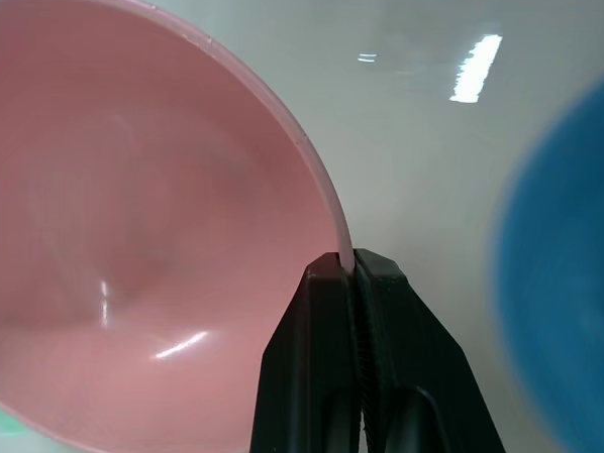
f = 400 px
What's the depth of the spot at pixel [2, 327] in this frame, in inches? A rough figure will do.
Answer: 5 in
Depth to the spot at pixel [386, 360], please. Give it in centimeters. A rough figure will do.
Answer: 6 cm
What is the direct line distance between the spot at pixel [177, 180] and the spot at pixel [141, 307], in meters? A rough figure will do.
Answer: 0.05 m
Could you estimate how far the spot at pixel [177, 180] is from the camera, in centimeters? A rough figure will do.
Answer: 13 cm
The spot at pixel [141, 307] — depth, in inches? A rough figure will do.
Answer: 6 in
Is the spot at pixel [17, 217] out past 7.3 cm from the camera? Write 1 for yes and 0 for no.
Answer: 1
